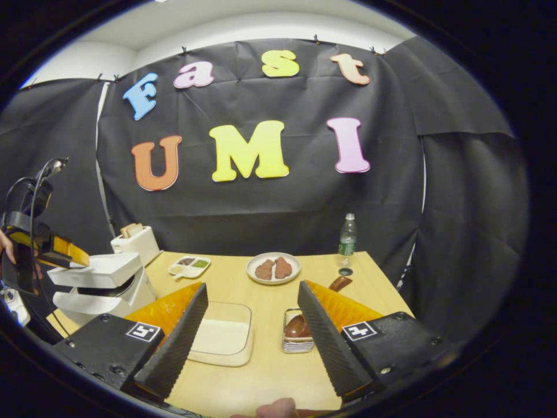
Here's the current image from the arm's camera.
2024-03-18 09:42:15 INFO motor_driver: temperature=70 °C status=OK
Could you estimate how far the divided dish near (189,265) is from the camera? Round it. Write numbers in words. Sixty-seven centimetres.
How far off is the toaster near (133,239) from whoever took this picture? Round it. Write numbers in words. Fifty-nine centimetres.
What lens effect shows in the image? fisheye distortion with dark corners
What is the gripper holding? nothing, it looks open and empty
Say the depth of the point near (224,336). Round it. Write numbers in words. Thirty-two centimetres.
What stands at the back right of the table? a clear bottle with a green label
Judging from the image, how far is the toaster near (133,239) from the divided dish near (189,265)? Round it. Write numbers in words. Twenty-seven centimetres.
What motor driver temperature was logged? 70 °C
